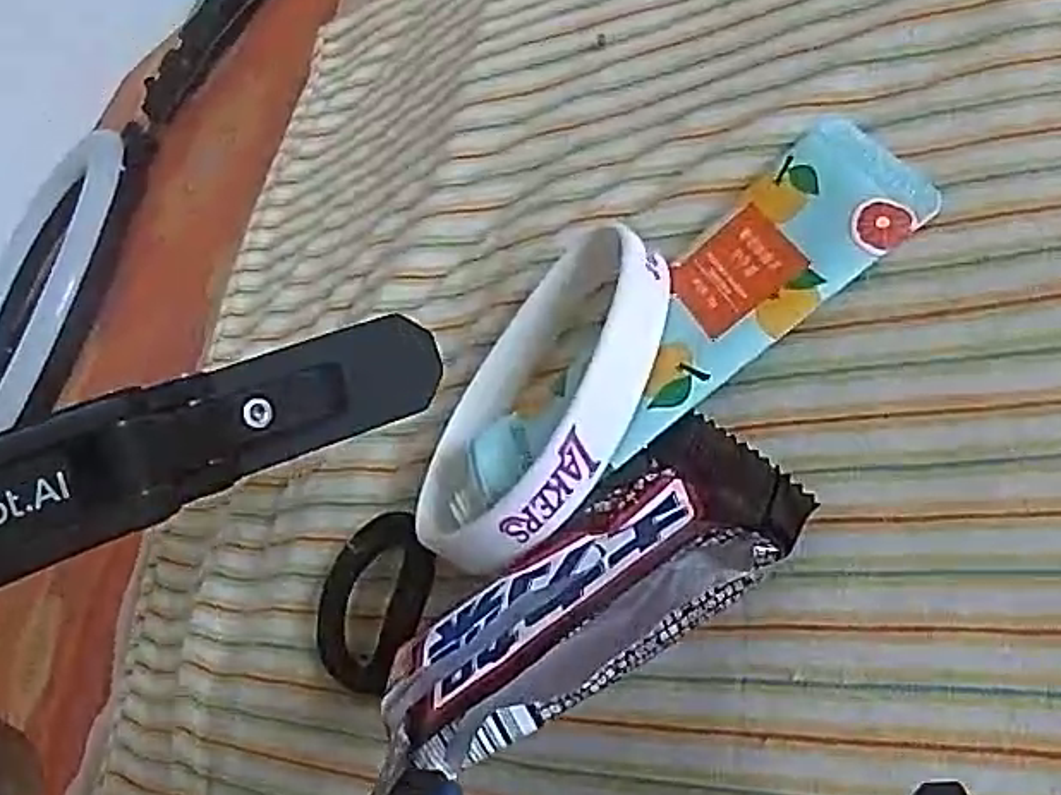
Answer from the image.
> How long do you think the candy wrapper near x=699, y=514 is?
8.2 centimetres
